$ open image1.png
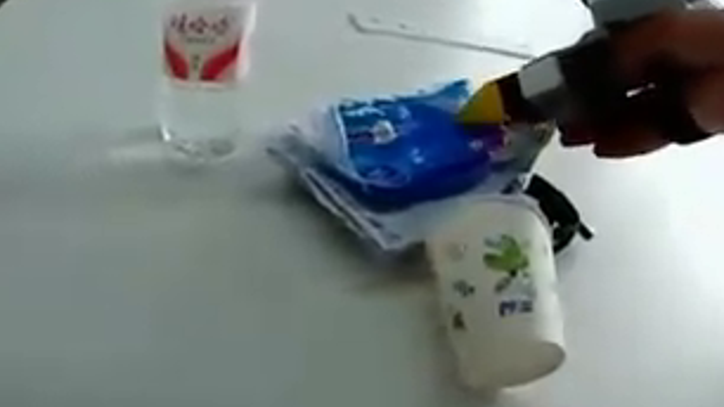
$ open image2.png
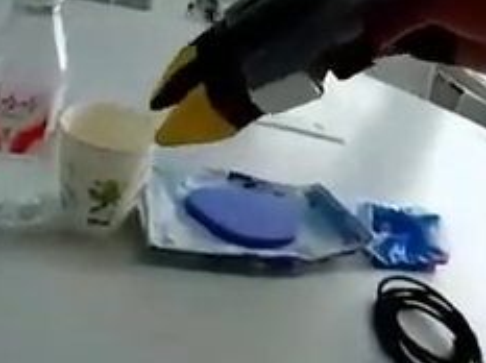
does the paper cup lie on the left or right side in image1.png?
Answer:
Right.
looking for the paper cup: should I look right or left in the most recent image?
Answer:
Left.
